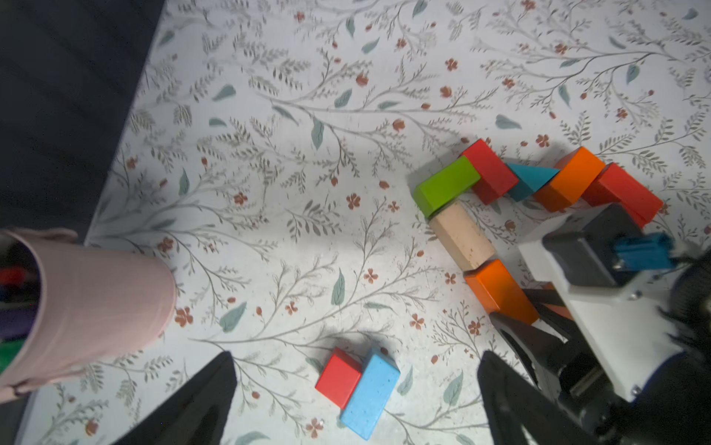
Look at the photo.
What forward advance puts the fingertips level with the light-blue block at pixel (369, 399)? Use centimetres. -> 6.2
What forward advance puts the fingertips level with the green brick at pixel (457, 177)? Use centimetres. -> 18.3
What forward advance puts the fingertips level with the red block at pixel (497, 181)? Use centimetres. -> 18.2
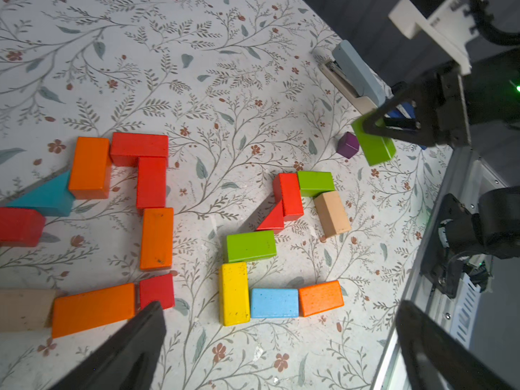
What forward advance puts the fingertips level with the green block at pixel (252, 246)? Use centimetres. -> 15.7
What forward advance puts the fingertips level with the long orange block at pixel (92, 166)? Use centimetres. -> 17.0
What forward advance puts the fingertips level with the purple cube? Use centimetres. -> 33.3
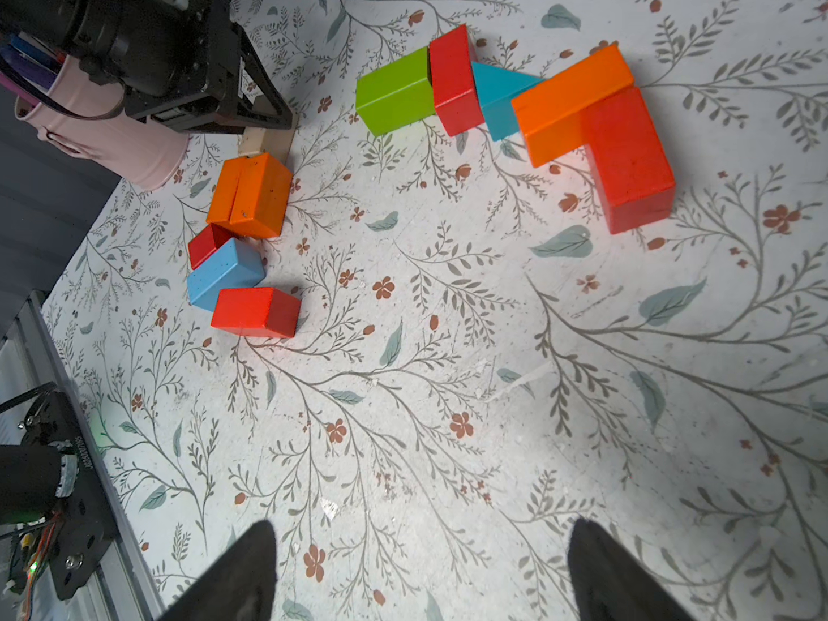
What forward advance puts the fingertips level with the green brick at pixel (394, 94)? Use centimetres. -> 25.2
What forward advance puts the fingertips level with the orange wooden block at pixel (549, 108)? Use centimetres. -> 18.1
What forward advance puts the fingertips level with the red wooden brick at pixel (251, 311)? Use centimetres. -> 18.8
